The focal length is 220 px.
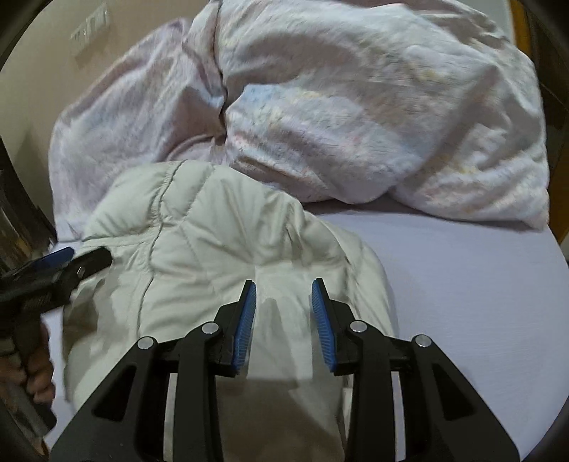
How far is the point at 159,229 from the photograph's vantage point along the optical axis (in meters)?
0.167

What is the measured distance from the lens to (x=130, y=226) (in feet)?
0.547

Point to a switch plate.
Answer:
(89, 32)

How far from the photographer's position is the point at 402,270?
7.60 inches

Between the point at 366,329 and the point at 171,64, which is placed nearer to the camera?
the point at 366,329

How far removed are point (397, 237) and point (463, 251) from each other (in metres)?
0.098

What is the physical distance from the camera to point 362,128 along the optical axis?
0.221m

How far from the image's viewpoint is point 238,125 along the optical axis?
0.245 metres

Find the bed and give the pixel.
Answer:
[373, 117]

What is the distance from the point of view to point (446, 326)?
13.7 centimetres

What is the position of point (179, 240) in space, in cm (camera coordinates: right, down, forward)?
(-8.1, 0.6, 15.8)

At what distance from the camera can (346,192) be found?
265 mm

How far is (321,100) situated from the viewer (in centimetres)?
21.9

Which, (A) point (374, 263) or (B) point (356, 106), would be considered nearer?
(A) point (374, 263)

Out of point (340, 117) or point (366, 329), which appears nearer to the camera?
point (366, 329)

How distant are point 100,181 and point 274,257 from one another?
0.348 meters

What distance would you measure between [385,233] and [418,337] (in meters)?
0.189

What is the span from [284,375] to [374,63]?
0.295 meters

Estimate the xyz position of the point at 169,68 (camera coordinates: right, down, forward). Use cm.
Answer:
(-17.4, -25.5, 23.3)
